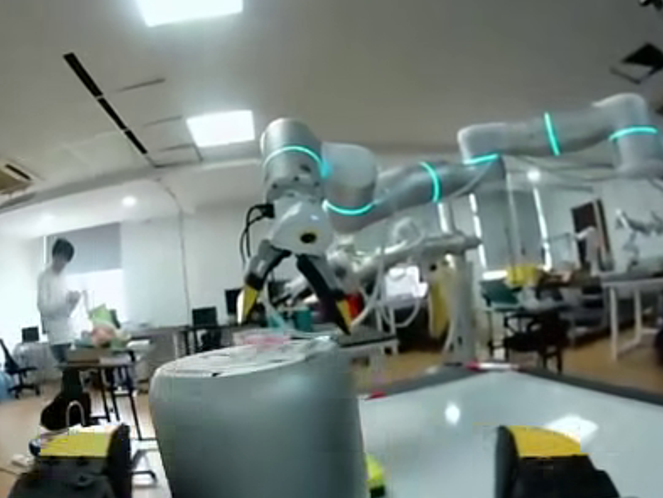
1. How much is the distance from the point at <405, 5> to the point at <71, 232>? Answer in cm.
About 499.9 centimeters
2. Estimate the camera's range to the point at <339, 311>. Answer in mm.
About 522 millimeters
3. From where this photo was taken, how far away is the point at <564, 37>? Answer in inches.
About 79.0 inches
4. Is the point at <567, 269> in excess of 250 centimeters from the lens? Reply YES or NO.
YES
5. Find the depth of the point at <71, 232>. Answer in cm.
About 420.3 centimeters
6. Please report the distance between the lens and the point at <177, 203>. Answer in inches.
About 181.5 inches
